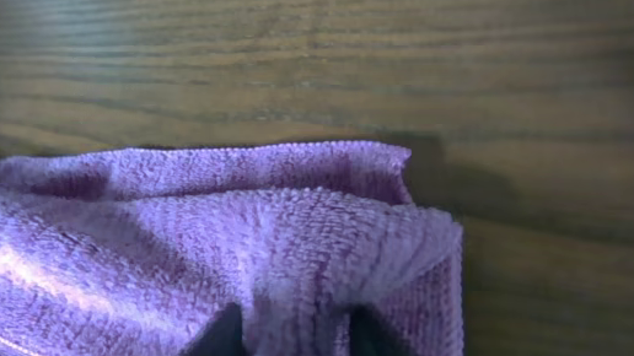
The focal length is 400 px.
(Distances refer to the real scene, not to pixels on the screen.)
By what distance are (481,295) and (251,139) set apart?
0.099 m

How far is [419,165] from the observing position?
0.138m

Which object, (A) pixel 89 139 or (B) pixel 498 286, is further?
(A) pixel 89 139

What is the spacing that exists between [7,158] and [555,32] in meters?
0.253

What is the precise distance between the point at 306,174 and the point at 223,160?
0.035 meters

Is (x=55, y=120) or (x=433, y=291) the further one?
(x=55, y=120)

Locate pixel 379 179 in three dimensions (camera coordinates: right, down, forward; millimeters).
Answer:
(20, 1, 132)

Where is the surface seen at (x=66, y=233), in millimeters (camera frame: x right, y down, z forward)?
(-96, 21, 145)

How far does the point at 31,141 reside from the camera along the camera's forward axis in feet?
0.647

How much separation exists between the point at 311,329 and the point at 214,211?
2.45 inches

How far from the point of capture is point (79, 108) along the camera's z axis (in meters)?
0.193

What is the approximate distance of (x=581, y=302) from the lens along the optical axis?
0.378ft

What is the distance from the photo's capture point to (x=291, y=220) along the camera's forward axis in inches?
4.17

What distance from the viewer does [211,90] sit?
0.171 meters

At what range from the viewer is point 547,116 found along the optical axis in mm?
130

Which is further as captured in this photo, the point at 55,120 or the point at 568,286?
the point at 55,120

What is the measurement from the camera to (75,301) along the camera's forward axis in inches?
5.67

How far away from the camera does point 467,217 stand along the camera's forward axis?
12.9cm

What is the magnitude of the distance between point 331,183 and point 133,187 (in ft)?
0.279

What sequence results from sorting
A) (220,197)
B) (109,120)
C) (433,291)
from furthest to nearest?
(109,120), (220,197), (433,291)

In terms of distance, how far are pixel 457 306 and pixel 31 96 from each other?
0.230m

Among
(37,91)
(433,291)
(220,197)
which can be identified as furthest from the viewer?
(37,91)

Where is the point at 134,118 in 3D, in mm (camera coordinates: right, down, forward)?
(-85, -28, 180)
